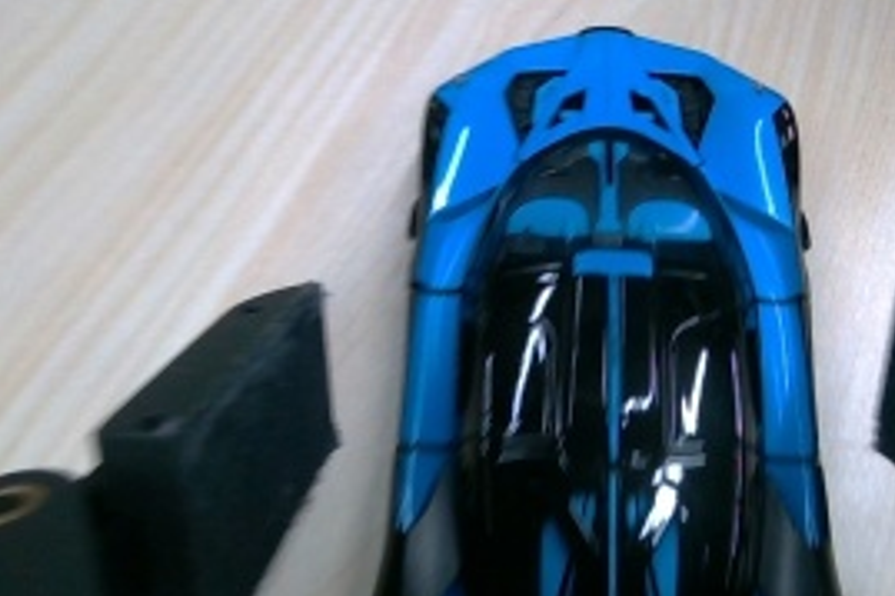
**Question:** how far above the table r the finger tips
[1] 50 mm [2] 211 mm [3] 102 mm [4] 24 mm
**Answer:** 4

